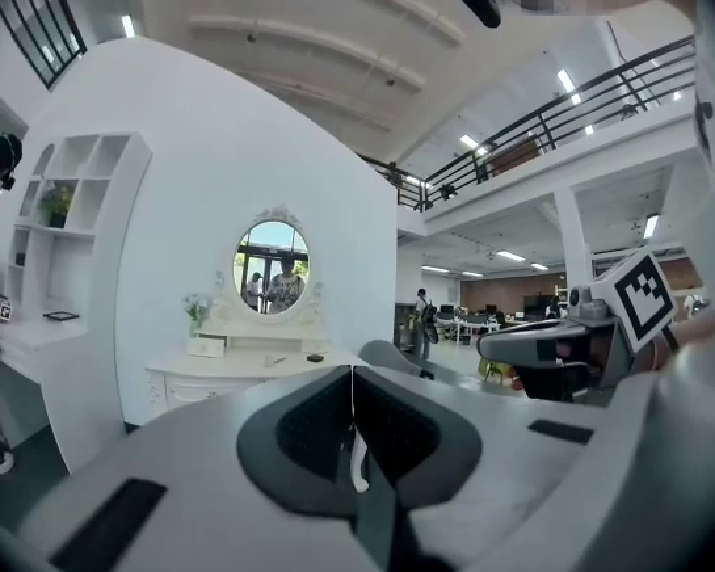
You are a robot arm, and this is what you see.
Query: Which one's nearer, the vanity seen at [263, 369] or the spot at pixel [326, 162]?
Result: the vanity seen at [263, 369]
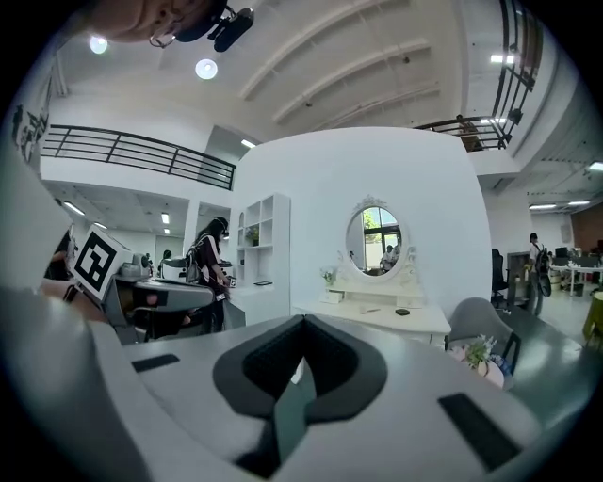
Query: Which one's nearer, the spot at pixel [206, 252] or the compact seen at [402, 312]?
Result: the compact seen at [402, 312]
